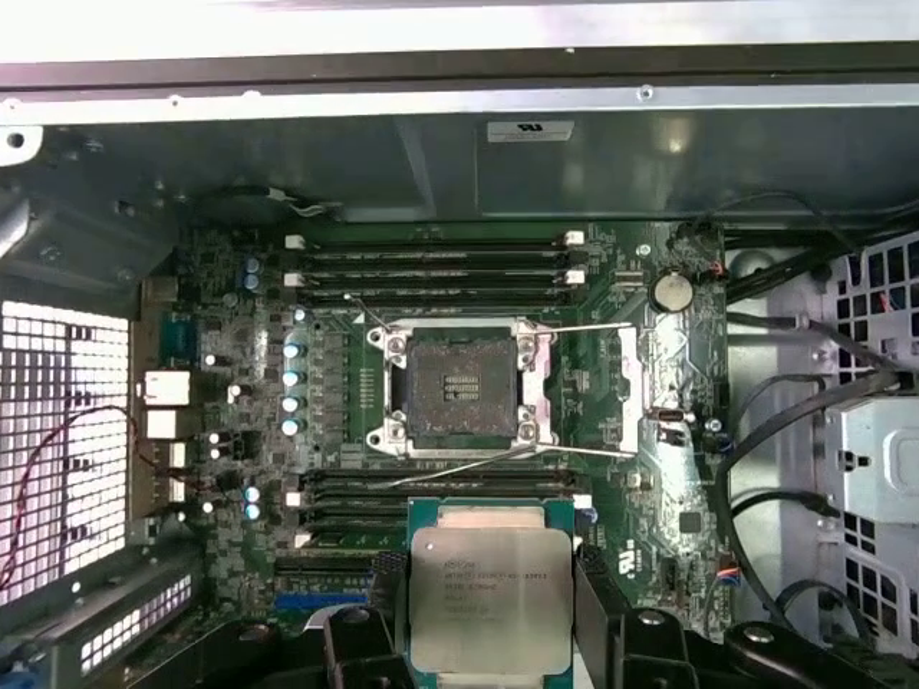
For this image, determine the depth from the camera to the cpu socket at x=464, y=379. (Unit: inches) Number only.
12.1

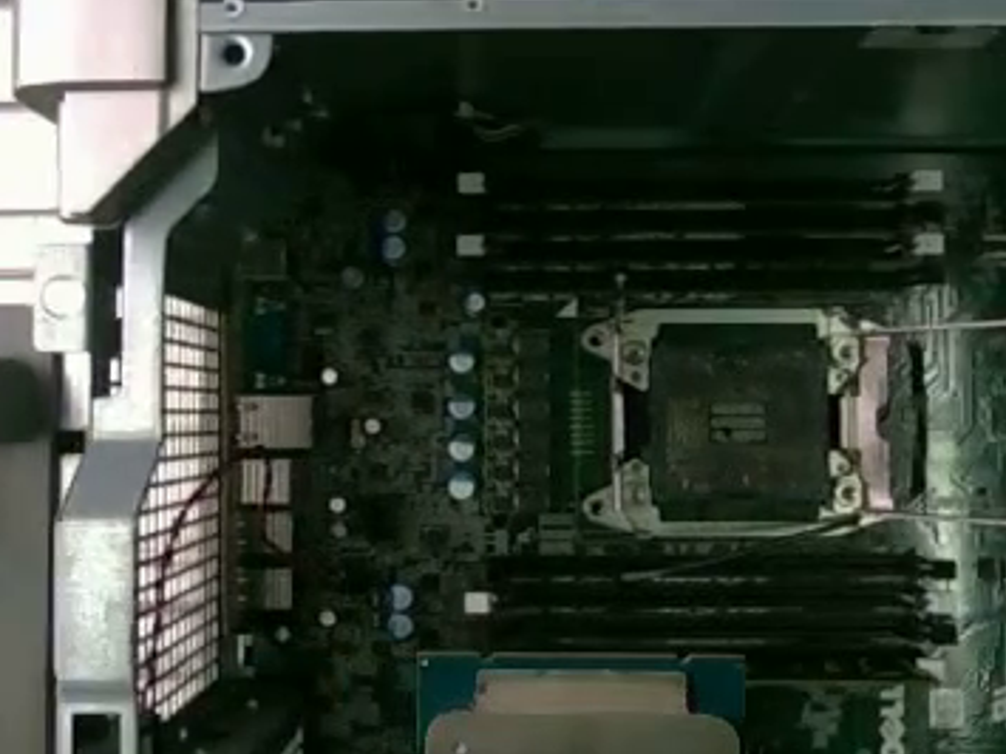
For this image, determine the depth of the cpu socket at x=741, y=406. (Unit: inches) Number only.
14.7

